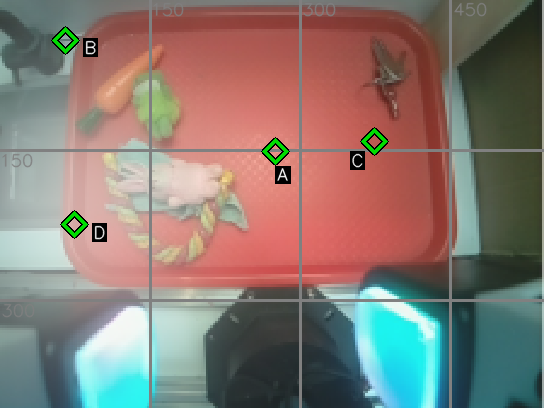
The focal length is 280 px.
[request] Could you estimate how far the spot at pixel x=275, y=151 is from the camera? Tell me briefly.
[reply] I'd say 11.8 inches.
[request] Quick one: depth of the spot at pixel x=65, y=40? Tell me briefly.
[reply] It's about 12.0 inches away.
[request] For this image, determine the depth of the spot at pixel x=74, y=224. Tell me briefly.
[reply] Somewhere near 10.9 inches.
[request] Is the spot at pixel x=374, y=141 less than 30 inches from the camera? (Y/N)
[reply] Y
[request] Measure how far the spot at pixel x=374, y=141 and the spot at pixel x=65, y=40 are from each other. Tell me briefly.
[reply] About 14.8 inches apart.
